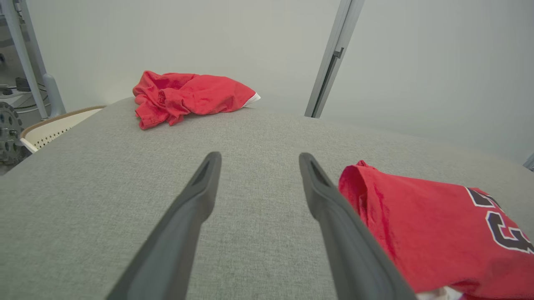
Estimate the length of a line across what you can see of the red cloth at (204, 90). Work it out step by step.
Actual size: about 22.0 cm
Edges: (135, 101), (244, 85)
Size in pixels = sqrt((244 - 135)^2 + (101 - 85)^2) = 110 px
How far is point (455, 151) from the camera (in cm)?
48.4
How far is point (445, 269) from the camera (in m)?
0.171
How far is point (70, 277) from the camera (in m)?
0.154
